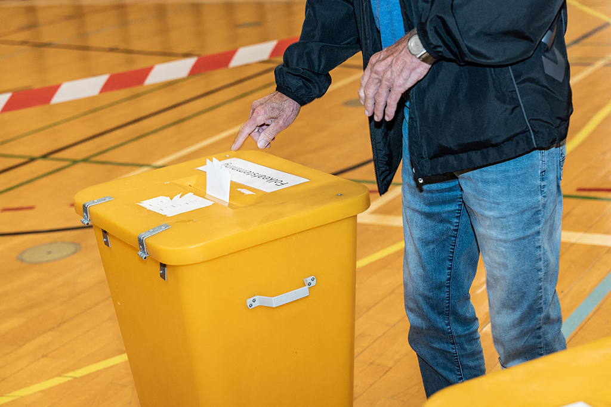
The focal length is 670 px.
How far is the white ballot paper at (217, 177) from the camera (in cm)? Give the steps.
Endpoints: (217, 159), (217, 198)
True size ≈ 7.9 cm
Size in pixels = 198 − 159 = 39 px
Depth = focal length × true size / size in pixels = 670 × 7.9 / 39 = 135.7 cm
